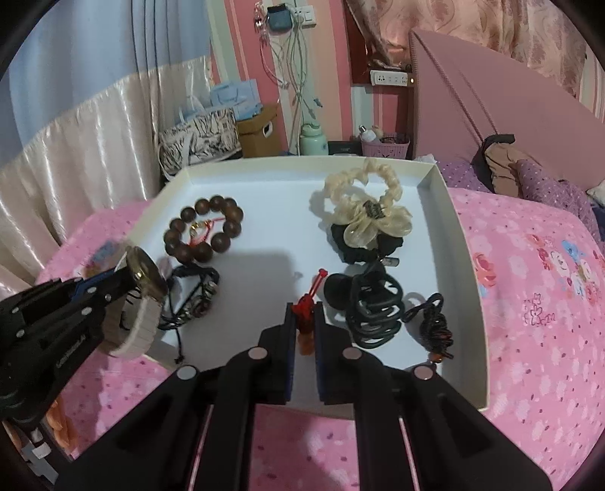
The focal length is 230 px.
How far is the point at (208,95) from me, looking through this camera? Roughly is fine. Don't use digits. Seventy-nine centimetres.
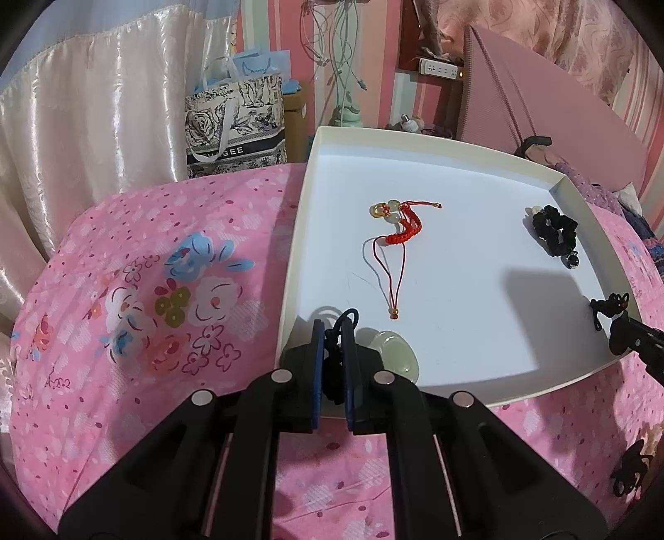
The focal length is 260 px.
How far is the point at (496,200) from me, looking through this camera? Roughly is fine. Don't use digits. Twenty-two centimetres.
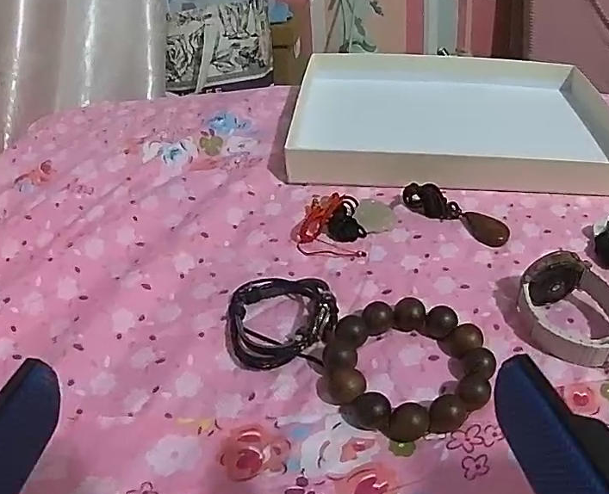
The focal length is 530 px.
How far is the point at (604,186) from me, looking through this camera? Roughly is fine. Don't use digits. Forty-one centimetres.
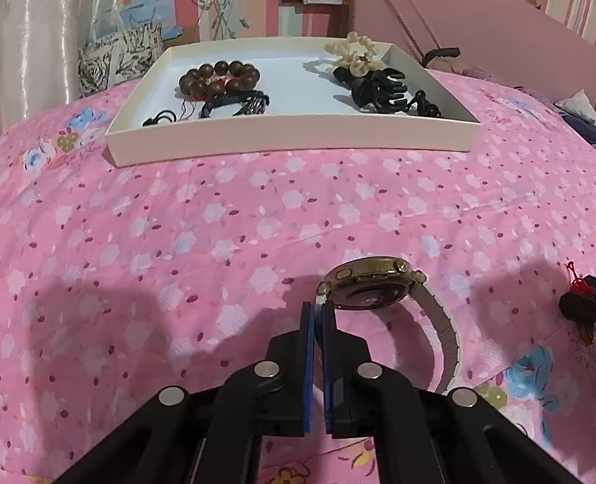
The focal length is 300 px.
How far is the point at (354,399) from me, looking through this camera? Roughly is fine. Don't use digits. Seven centimetres.
